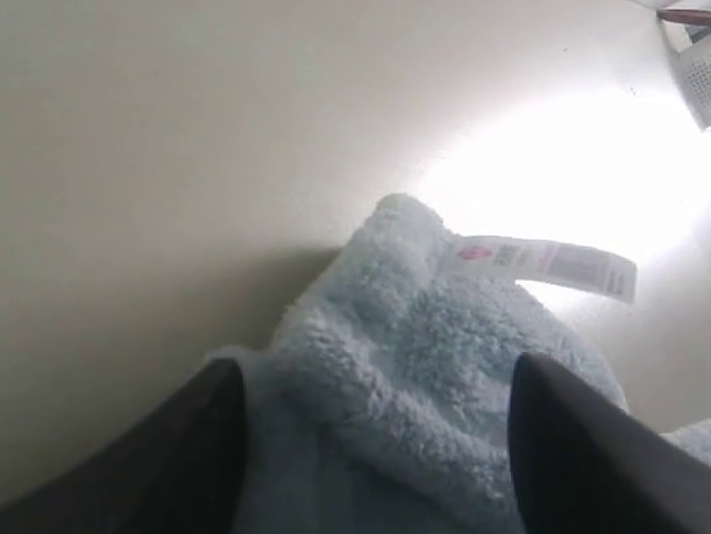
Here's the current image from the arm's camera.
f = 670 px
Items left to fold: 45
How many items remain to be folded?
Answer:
There are 45 items left to fold.
which one is more distant pixel (274, 185) or the white tag at (545, 262)
Reply in plain English.
Answer:
Of pixel (274, 185) and the white tag at (545, 262), the camera is farther from pixel (274, 185).
Estimate the camera's range to pixel (680, 379). Reply in plain English.
Answer:
From the viewpoint of this photo, pixel (680, 379) is 41.3 cm away.
Camera distance of pixel (654, 217)? Reply in plain English.
Answer:
In this image, the depth of pixel (654, 217) is roughly 53.6 cm.
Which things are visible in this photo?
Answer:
A fluffy bluish-grey cloth with a tag, two dark gripper fingers, a pale surface and a partly visible object in the top right corner are in view.
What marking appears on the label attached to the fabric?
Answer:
A small red mark and printed text
Distance of pixel (352, 23) from the lens? Reply in plain English.
Answer:
Looking through the camera, pixel (352, 23) is about 26.1 cm away.
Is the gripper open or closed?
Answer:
The gripper is open, with its two fingers apart.
